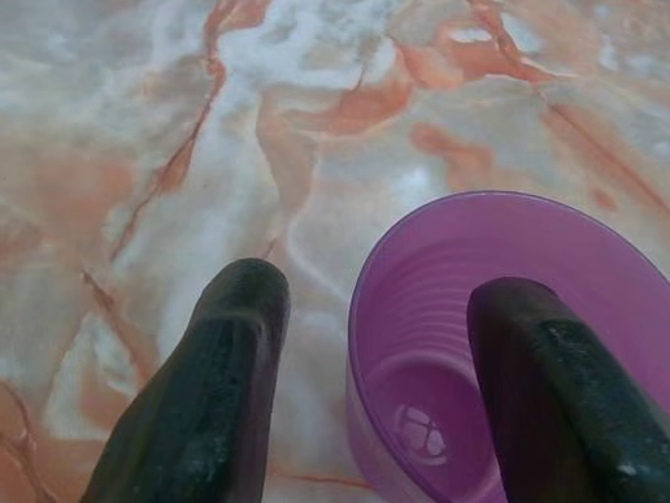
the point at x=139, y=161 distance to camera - 22 centimetres
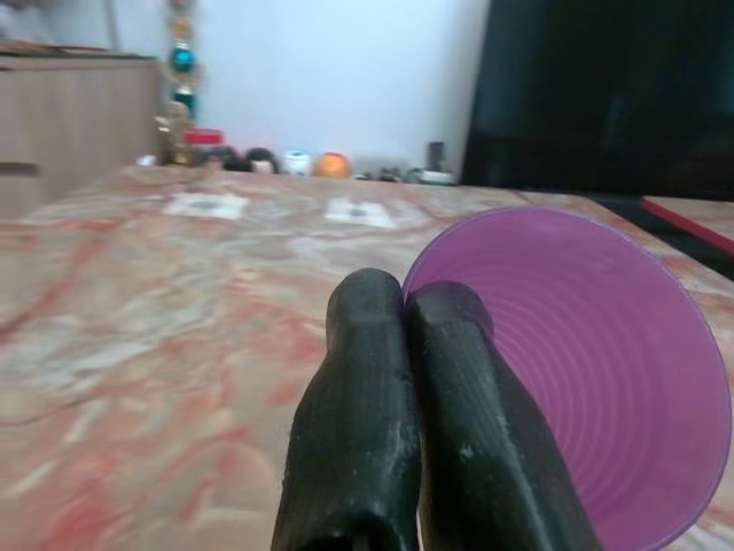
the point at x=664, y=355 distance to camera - 11 centimetres
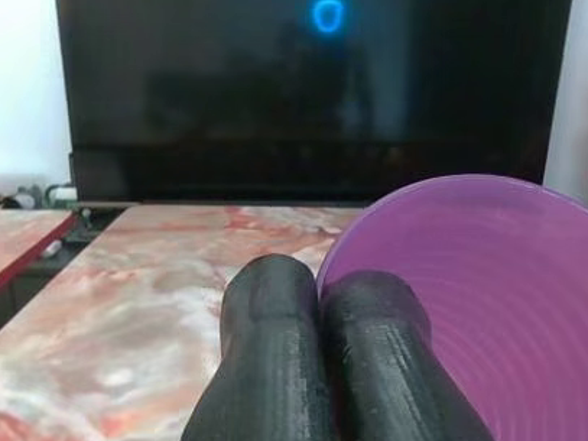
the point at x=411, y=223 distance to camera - 13 centimetres
